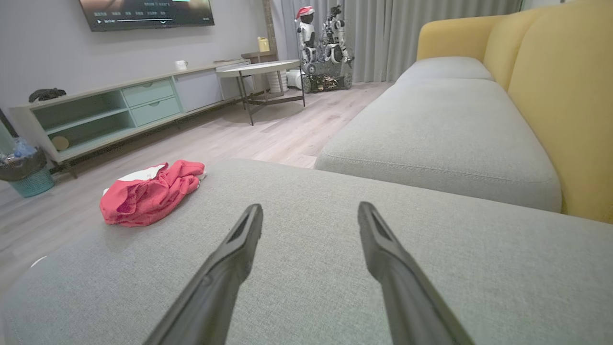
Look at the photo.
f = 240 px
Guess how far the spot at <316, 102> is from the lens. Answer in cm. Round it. 269
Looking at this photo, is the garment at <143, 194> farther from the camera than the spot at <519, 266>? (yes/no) yes
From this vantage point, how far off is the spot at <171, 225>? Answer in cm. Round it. 38
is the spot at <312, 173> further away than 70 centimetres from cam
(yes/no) no
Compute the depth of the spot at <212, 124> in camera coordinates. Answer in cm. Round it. 238
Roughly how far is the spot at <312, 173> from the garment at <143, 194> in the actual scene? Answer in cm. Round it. 30
